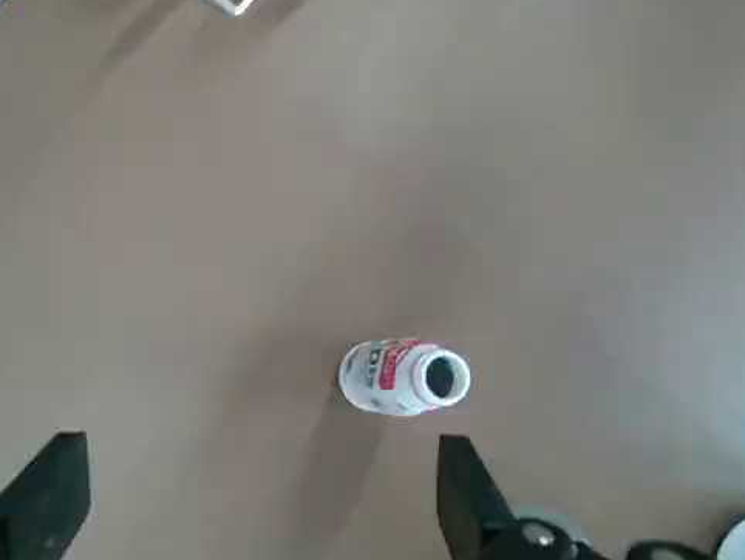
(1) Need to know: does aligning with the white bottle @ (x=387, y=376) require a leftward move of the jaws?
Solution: No
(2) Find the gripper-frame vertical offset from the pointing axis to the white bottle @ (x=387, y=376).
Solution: 8.5 cm down
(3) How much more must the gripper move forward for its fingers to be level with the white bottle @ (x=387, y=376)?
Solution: 29.7 cm
